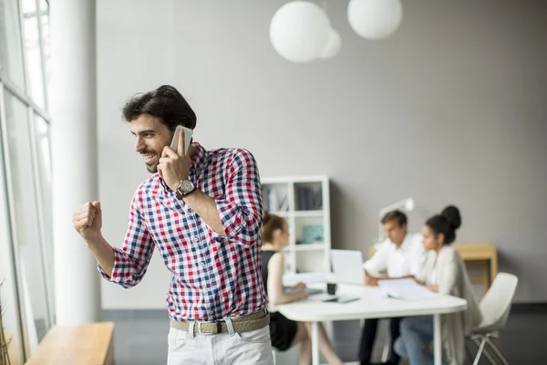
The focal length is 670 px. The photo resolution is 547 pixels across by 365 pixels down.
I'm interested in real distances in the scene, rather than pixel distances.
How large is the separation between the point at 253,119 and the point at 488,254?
10.5ft

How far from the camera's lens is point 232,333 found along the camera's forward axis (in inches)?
80.1

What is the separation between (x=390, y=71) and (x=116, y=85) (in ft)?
11.3

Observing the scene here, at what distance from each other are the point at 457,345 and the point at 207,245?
292 cm

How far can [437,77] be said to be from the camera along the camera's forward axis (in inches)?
328

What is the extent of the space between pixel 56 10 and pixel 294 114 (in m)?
3.90

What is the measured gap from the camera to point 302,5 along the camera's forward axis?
4121mm

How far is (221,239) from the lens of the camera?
79.4 inches

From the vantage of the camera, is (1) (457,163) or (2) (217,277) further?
(1) (457,163)

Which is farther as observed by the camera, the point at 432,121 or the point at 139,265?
the point at 432,121

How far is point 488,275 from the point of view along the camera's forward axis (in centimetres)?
800

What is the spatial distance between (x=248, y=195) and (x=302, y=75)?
21.4ft

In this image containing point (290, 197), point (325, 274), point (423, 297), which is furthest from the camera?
point (290, 197)

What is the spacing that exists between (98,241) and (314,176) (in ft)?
19.8

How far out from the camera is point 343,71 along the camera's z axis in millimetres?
8289

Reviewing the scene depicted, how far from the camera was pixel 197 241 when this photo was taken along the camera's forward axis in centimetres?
204

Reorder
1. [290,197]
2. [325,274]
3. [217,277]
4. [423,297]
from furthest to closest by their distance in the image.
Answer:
[290,197] > [325,274] > [423,297] > [217,277]

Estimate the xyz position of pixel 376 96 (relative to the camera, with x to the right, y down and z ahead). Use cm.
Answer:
(128, -107, 829)

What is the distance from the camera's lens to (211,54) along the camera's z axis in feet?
27.3

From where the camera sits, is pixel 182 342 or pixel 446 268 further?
pixel 446 268

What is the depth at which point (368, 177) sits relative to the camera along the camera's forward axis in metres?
8.26

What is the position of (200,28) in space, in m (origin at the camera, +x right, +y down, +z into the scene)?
(-0.92, -1.93, 8.38)

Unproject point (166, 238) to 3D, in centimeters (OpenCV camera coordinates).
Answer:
(-33, 17, 208)
